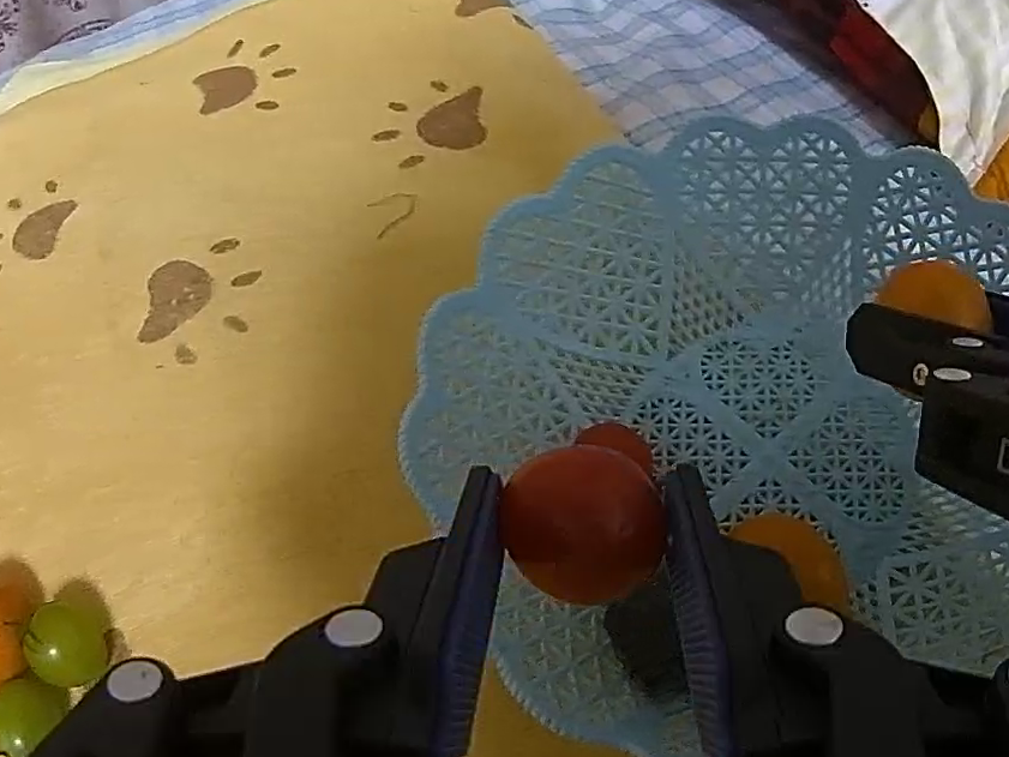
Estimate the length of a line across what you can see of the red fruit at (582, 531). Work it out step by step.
True size: about 2.6 cm
Edges: (582, 444), (582, 604)
Apparent size = 604 - 444 = 160 px
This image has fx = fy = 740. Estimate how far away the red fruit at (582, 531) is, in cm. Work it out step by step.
Depth = focal length * true size / apparent size = 740 * 2.6 / 160 = 12.0 cm
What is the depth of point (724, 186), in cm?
26.5
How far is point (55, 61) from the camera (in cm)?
39.5
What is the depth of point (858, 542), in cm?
21.6
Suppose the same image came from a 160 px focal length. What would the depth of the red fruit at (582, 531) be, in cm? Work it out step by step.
Depth = focal length * true size / apparent size = 160 * 2.6 / 160 = 2.6 cm
